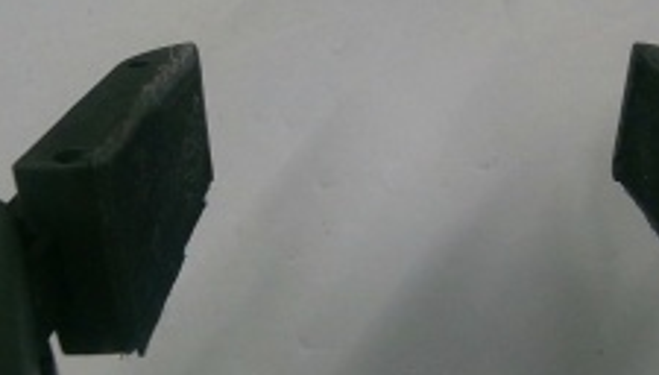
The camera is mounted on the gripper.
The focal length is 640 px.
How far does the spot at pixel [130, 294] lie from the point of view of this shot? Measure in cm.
8.4 cm
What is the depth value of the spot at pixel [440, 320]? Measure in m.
0.122 m
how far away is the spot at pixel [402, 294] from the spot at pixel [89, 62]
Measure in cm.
13.5 cm
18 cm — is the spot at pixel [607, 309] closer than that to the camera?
yes
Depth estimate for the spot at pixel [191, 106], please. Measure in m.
0.106 m
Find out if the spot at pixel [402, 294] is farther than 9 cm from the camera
yes
